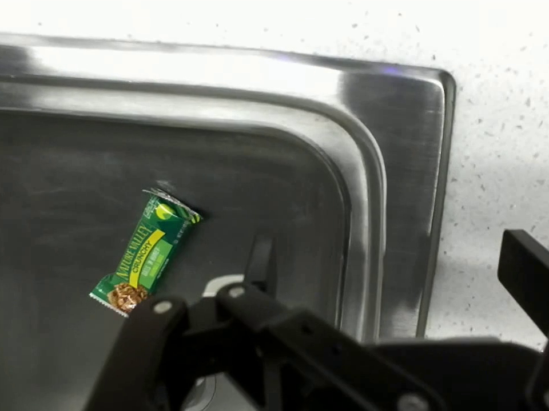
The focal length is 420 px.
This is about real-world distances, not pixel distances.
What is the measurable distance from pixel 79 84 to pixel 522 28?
23.1 cm

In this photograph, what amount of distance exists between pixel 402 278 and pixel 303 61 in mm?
132

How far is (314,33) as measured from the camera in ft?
0.69

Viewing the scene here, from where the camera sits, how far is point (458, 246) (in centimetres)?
22.6

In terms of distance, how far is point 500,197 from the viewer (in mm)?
214

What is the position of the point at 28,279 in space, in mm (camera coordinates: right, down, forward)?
(-246, 74, 443)

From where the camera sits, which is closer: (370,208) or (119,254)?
(370,208)

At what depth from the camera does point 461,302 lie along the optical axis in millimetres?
235

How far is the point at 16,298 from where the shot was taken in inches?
17.73

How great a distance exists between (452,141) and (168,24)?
0.532 ft

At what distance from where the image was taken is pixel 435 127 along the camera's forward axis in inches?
8.17

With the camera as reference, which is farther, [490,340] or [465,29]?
[465,29]

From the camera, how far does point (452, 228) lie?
0.22 meters

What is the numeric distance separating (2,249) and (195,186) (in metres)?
0.21

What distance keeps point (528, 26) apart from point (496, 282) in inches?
5.34

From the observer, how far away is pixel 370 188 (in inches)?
8.88

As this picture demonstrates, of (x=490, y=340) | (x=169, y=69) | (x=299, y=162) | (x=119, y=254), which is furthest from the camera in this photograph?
(x=119, y=254)

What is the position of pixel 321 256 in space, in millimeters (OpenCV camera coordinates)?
(43, 46, 376)

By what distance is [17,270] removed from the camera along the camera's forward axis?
0.44 m

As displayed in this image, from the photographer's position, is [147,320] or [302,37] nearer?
[147,320]

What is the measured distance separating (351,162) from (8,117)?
32.7 centimetres

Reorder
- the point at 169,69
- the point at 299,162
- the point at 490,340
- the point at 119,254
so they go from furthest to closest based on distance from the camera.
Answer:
1. the point at 119,254
2. the point at 299,162
3. the point at 169,69
4. the point at 490,340

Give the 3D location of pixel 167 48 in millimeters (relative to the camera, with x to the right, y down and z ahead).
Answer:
(-56, -83, 226)
